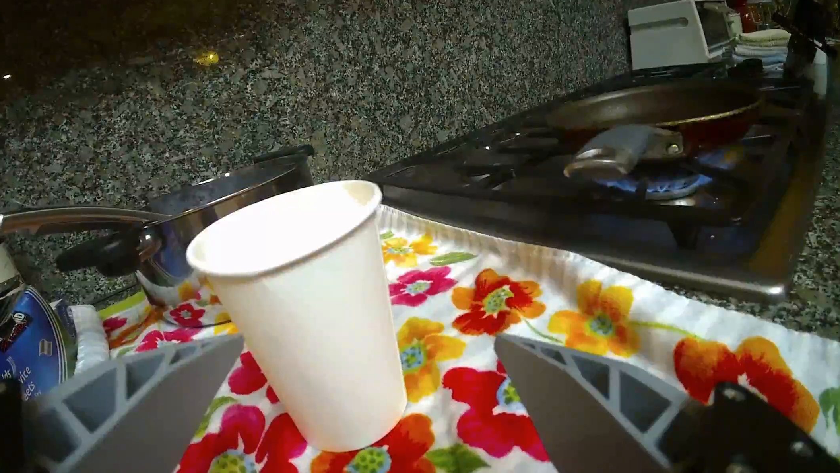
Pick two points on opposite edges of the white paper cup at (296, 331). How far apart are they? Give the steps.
Real span ≈ 12.1 cm
Edges: (280, 195), (311, 444)
Apparent span = √((311 - 280)² + (444 - 195)²) = 251 px
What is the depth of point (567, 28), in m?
0.86
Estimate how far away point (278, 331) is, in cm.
13.7
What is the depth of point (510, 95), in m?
0.80
